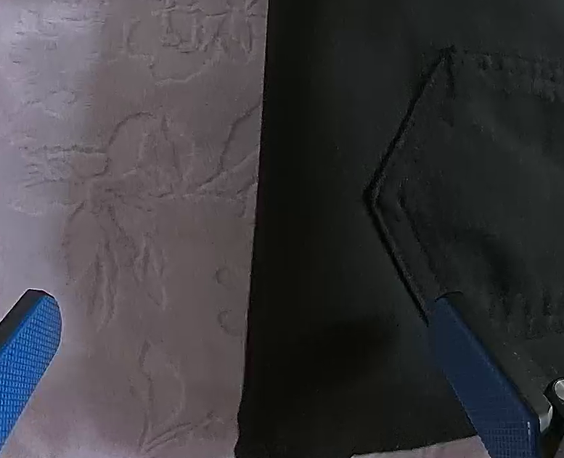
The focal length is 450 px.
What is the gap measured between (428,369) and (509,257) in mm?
44

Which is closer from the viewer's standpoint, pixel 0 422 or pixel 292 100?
pixel 0 422

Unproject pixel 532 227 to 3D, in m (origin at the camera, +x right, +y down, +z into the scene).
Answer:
(0.083, 0.002, 0.133)

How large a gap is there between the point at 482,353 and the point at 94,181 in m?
0.161

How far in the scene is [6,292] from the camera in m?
0.175

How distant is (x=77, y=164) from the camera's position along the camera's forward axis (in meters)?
0.179

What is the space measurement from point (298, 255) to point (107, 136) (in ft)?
0.351

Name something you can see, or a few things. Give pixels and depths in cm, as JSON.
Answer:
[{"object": "lilac bedspread", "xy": [22, 33], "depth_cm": 17.5}]

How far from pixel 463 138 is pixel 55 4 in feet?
0.625

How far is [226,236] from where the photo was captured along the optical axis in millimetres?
183

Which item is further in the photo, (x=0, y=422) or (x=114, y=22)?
(x=114, y=22)

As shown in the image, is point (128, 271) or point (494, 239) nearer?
point (494, 239)

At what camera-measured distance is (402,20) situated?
0.127 metres

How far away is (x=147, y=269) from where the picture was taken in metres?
0.181

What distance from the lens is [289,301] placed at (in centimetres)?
12.6

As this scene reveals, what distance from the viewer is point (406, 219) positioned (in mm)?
126

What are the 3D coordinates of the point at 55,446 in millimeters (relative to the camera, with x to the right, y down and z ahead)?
(-101, 106, 172)

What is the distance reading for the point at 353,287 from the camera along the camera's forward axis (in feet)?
0.405
